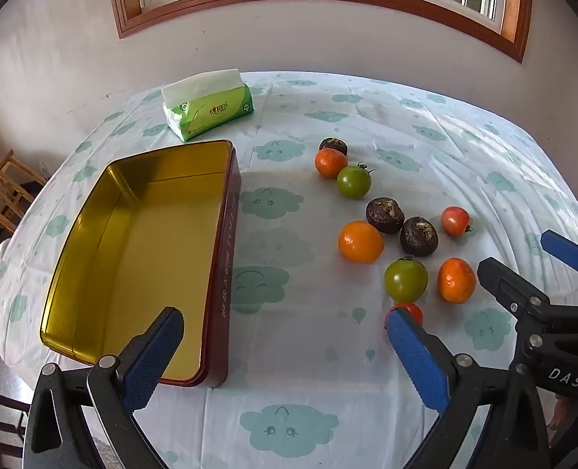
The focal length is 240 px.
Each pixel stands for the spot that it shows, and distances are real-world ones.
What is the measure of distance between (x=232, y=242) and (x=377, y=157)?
0.22 meters

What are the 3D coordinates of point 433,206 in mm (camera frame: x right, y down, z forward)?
(172, -34, 252)

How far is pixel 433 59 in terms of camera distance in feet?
1.83

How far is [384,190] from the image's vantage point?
26.5 cm

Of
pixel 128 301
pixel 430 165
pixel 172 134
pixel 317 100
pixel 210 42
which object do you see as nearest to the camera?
pixel 128 301

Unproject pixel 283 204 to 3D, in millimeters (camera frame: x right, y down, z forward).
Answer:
(-6, -32, 255)

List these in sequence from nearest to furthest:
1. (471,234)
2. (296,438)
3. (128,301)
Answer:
(296,438), (128,301), (471,234)

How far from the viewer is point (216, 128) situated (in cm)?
35.8

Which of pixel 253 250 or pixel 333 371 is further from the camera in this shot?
pixel 253 250

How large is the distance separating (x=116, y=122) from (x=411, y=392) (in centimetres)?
71.4

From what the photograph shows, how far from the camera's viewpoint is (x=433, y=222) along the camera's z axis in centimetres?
23.8

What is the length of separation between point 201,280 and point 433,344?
0.615ft

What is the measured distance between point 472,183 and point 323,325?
295 millimetres

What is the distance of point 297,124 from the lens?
354 mm

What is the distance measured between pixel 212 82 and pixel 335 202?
0.27 metres

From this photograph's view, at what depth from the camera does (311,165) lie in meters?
0.29

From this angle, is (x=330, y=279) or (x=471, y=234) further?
(x=471, y=234)

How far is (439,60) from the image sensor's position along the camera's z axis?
556mm

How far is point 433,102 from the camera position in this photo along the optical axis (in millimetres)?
449

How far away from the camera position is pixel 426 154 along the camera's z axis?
1.009ft

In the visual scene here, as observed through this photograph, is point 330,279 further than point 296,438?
Yes

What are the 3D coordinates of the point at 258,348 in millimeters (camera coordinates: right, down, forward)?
(-23, 87, 171)

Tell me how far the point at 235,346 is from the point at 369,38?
870mm
